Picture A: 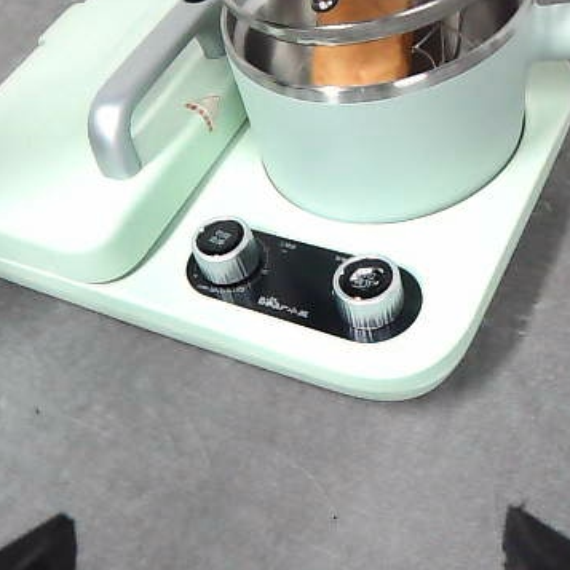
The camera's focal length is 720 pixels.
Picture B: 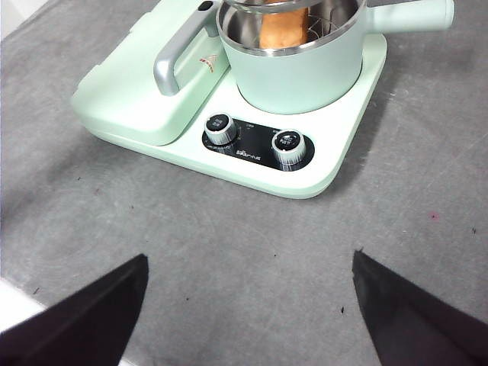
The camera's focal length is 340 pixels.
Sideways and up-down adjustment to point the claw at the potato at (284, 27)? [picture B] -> 0.034 m right and 0.092 m up
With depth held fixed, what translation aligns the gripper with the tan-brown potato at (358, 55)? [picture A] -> 0.033 m right and 0.085 m up
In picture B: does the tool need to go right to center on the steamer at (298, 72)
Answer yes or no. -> Yes
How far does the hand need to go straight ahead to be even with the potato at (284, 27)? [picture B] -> Around 0.278 m
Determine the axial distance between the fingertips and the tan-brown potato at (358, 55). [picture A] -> Around 0.273 m
